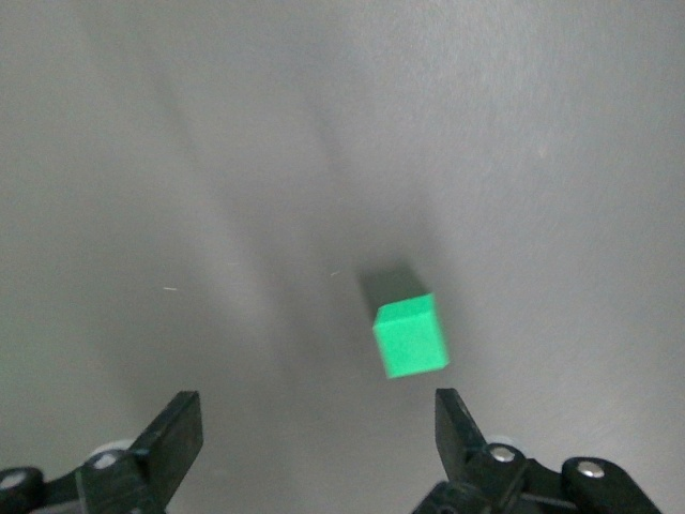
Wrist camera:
side offset from the jaws to the green cube at <409, 336>: 5 centimeters to the right
remaining fingertip advance to the green cube at <409, 336>: 8 centimeters
